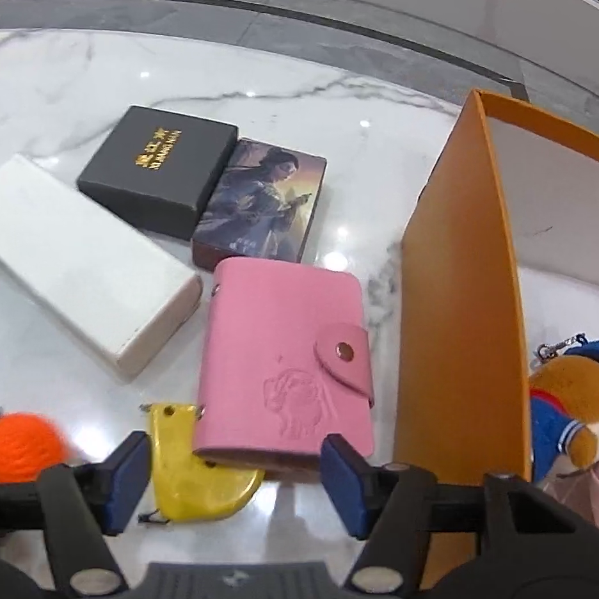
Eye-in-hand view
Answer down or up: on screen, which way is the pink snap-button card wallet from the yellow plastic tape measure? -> up
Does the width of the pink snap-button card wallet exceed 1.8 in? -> yes
